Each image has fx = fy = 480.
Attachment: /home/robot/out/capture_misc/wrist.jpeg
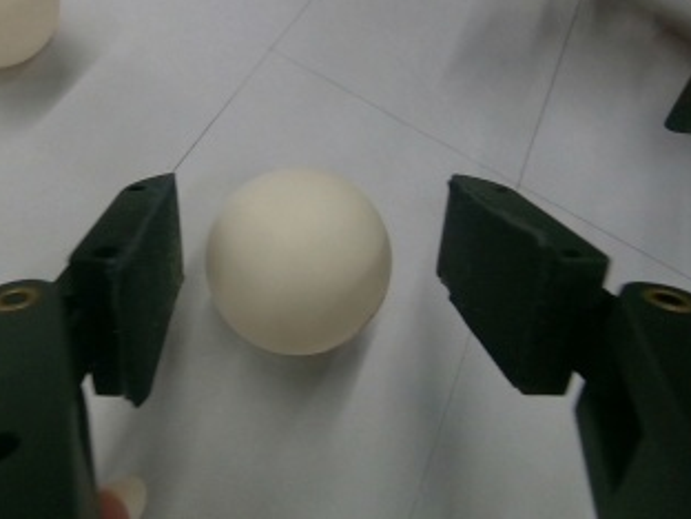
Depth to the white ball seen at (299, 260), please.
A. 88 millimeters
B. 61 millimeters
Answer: A
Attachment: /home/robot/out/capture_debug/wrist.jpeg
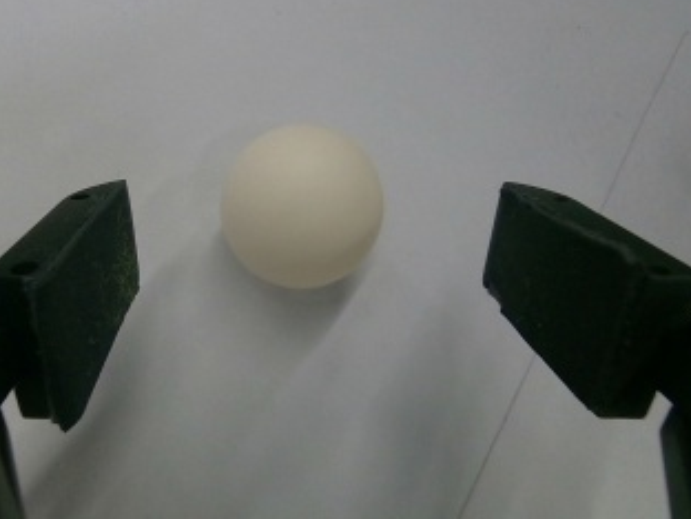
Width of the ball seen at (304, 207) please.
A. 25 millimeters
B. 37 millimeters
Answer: B
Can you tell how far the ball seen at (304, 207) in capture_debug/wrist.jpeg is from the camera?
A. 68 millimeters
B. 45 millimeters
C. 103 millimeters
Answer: C
